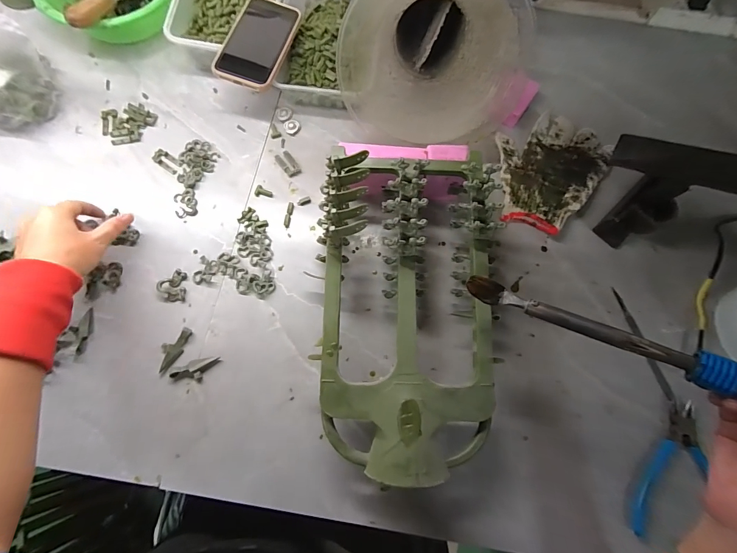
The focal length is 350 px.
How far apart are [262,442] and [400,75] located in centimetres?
50.6

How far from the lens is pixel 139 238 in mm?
456

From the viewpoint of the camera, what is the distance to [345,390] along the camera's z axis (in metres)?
0.342

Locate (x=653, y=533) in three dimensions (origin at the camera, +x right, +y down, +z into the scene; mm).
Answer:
(290, 262, 356)

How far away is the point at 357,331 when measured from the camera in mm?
426

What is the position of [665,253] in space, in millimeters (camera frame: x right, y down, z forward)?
(394, -31, 463)

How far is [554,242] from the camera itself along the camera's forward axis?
1.545 feet

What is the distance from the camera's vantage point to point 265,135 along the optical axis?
512 millimetres

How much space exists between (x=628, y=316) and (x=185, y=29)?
29.08 inches

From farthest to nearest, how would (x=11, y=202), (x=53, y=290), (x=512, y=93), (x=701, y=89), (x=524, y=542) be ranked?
(x=701, y=89), (x=11, y=202), (x=512, y=93), (x=524, y=542), (x=53, y=290)

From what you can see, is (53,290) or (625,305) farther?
(625,305)

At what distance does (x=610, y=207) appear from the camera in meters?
0.491

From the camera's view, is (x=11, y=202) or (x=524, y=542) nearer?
(x=524, y=542)

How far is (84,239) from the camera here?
37.4cm

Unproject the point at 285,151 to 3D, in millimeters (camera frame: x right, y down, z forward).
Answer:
(-119, -179, 501)

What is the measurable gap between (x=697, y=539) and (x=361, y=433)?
0.294m

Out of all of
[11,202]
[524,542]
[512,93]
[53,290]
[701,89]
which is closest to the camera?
[53,290]

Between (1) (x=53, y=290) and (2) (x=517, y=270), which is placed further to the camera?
(2) (x=517, y=270)

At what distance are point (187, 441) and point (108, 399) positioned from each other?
0.104m

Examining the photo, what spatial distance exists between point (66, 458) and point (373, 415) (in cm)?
33.7

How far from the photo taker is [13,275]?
1.016 feet

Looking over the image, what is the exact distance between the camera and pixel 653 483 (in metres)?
0.381

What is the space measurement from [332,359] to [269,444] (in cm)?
12.6
